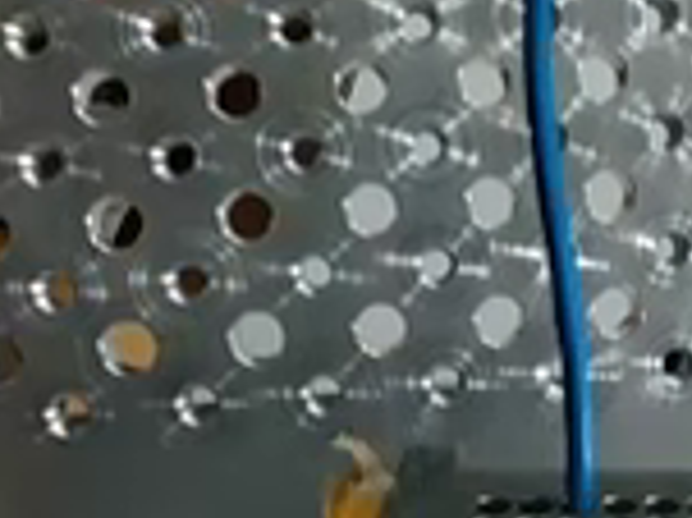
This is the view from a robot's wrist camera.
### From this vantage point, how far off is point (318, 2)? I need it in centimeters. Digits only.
23

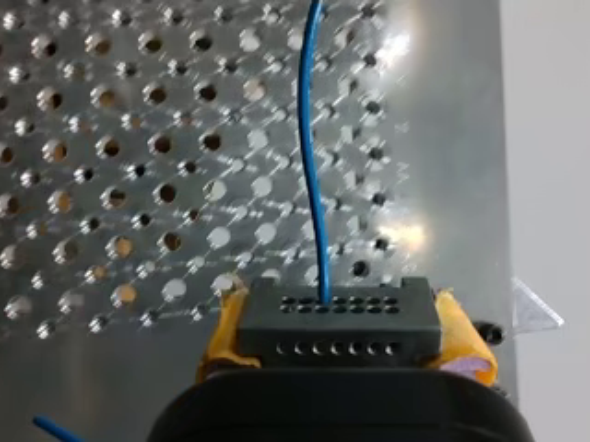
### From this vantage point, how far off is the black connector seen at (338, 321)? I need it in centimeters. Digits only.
11

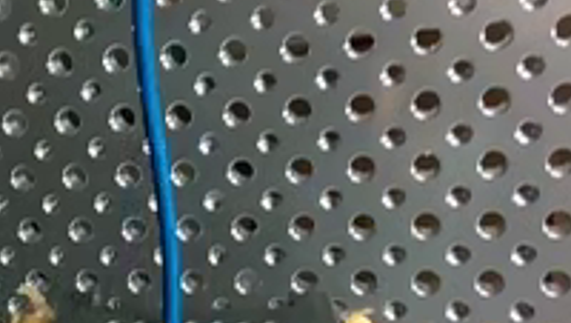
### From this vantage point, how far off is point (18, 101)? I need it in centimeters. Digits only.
29

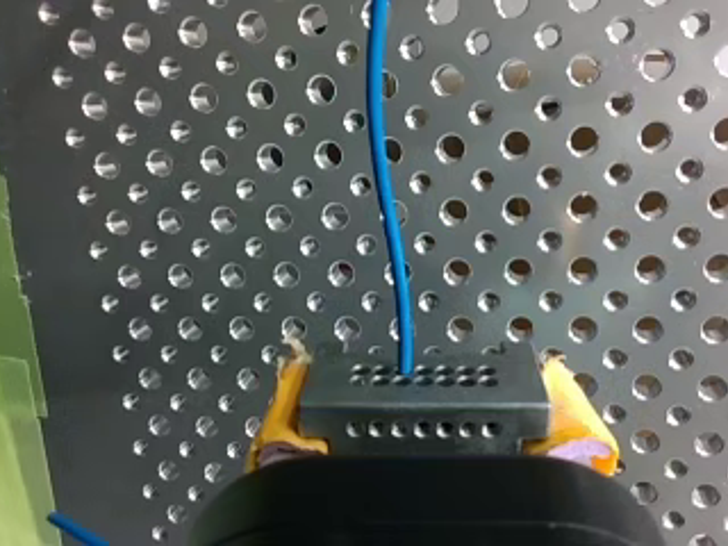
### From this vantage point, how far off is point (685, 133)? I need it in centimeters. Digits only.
20

